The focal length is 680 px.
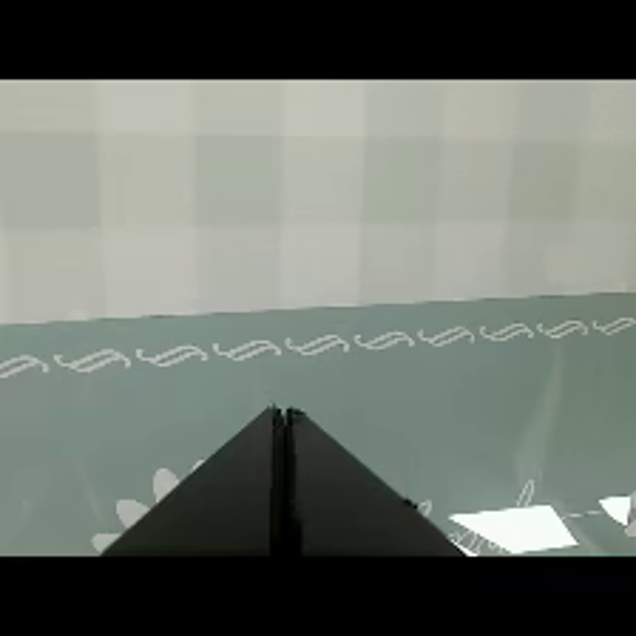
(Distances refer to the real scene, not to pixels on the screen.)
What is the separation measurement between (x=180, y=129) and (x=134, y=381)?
113 mm

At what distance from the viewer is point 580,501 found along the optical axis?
1.309 ft

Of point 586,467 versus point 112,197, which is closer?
point 112,197

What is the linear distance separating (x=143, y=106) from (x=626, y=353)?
28.9cm

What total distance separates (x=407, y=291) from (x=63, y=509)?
19.2 cm

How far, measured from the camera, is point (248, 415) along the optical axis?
0.328 m

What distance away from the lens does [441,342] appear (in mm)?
348

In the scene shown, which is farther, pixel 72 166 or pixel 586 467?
pixel 586 467

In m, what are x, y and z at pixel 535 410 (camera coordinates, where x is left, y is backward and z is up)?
(-0.131, -0.375, -0.045)

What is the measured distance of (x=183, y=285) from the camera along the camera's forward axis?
0.997 ft

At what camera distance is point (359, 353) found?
33.6cm

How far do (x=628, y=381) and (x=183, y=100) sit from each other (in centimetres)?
28.8

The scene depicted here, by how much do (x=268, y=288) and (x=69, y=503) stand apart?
0.442ft

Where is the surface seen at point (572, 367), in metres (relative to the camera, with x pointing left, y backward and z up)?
(-0.152, -0.375, -0.021)

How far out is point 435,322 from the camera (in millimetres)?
345

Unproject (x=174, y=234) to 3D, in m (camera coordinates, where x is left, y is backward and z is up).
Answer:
(0.053, -0.297, 0.041)

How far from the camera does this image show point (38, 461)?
11.99 inches

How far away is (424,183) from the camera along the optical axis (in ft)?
1.065

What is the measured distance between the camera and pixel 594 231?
1.175 feet

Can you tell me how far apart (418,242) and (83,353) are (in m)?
0.165
